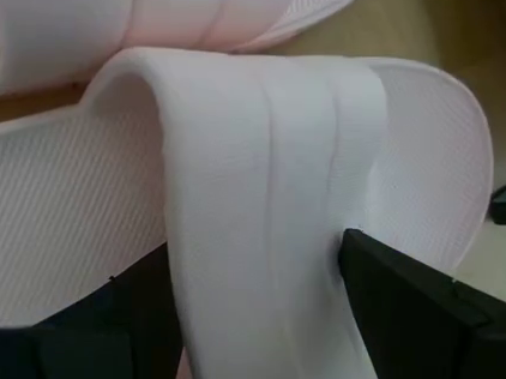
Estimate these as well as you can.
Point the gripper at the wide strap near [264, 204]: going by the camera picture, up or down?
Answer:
up
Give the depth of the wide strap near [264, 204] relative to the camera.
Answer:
8.7 centimetres
